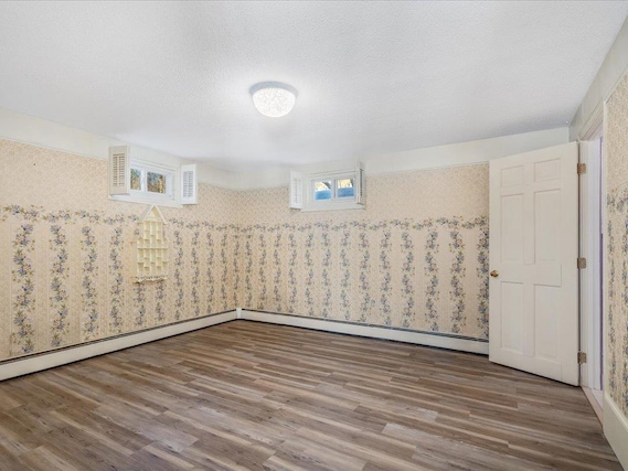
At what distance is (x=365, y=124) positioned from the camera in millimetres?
3484

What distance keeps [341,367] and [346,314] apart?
4.68 ft

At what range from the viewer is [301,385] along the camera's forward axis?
297cm

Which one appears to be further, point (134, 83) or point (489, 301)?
point (489, 301)

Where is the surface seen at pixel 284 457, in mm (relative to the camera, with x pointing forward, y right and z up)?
(1947, -176, -1297)

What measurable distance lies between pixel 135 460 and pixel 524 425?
8.20 ft

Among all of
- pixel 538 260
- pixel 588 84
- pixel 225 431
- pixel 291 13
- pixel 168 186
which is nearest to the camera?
pixel 291 13

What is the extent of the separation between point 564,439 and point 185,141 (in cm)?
447

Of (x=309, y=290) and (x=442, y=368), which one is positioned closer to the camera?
(x=442, y=368)

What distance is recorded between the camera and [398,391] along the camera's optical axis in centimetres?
285

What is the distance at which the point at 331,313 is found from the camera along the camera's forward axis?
4.95m

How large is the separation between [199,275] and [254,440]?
3375 mm

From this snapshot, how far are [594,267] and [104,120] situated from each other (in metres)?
4.78

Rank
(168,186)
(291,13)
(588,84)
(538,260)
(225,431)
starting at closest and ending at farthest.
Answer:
(291,13) → (225,431) → (588,84) → (538,260) → (168,186)

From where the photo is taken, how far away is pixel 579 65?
2.35 meters

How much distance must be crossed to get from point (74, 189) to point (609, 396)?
16.2 ft

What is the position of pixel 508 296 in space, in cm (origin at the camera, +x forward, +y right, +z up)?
(344, 198, -62)

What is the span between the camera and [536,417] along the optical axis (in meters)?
2.40

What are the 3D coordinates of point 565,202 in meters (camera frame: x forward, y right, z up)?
(3.06, 2.28, 0.30)

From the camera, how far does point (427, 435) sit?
7.15 ft

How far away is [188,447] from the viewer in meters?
2.04

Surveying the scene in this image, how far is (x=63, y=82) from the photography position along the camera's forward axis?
2574 millimetres

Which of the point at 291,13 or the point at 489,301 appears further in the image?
the point at 489,301
